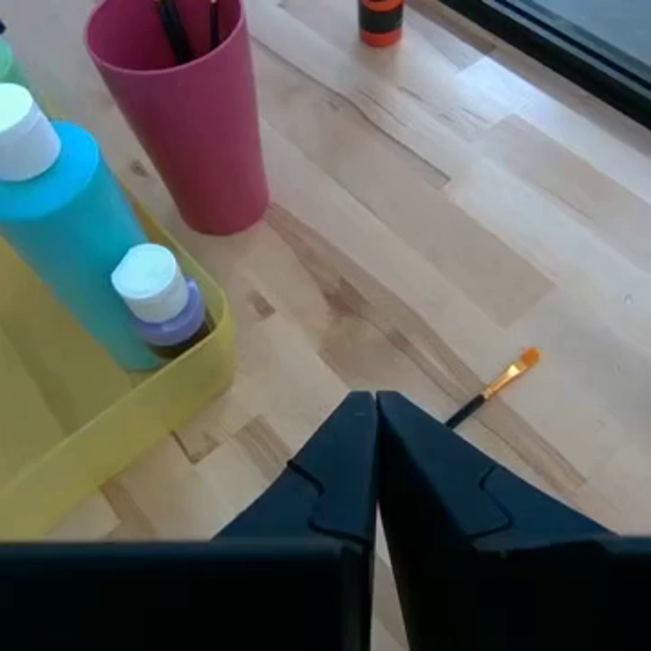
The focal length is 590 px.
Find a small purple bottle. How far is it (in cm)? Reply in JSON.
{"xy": [161, 297], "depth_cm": 23.2}
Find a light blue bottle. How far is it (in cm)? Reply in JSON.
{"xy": [46, 188], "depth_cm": 21.0}
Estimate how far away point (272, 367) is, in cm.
32.4
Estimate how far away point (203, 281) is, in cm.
27.1
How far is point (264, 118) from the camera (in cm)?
41.9
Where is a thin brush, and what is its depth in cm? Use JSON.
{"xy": [532, 355], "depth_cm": 31.5}
